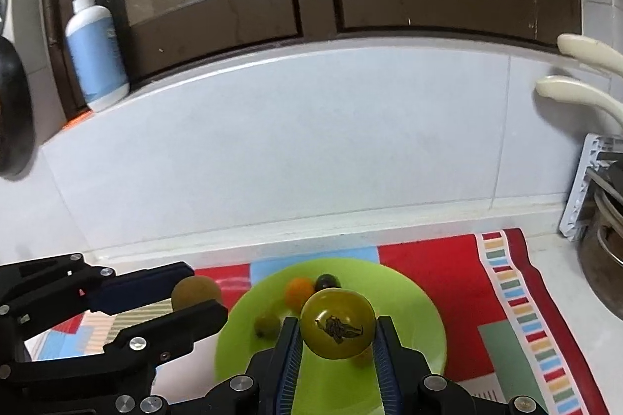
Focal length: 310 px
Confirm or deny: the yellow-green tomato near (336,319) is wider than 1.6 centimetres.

yep

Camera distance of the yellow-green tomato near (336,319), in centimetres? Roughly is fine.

about 11 centimetres

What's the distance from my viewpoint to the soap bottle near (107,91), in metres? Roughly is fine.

about 0.24 metres

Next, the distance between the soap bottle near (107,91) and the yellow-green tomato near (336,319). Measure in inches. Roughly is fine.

about 14 inches

